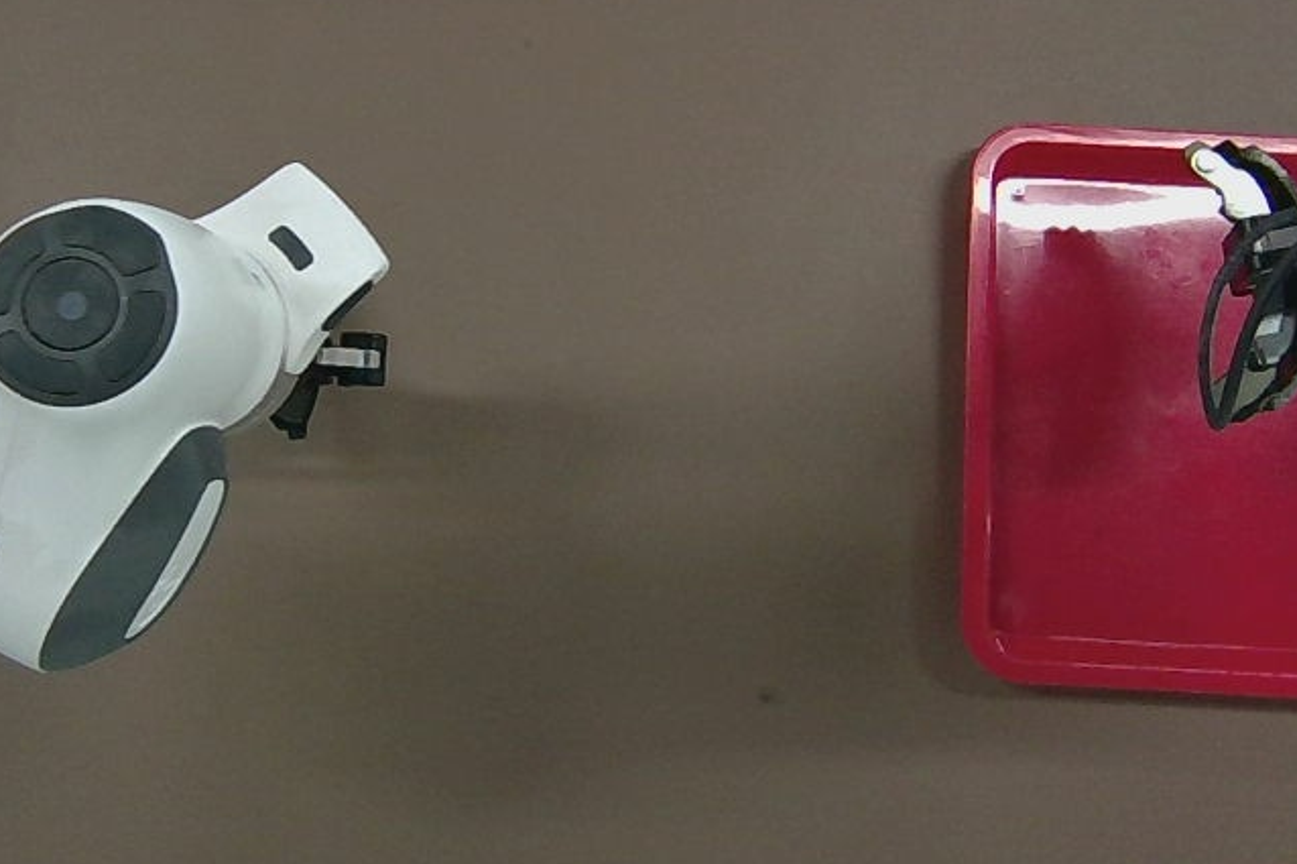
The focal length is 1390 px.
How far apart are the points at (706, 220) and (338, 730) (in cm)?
38.4
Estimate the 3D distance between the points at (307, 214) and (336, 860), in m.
0.417
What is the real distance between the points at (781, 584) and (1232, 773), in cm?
28.9
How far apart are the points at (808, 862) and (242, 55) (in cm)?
60.1
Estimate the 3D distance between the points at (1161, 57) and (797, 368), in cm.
30.7
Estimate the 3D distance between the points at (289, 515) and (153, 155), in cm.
24.3
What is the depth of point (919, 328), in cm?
85.4
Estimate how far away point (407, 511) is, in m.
0.848
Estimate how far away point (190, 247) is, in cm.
48.1
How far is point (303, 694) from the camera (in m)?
0.839
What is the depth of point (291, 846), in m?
0.822
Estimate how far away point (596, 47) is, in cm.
88.0
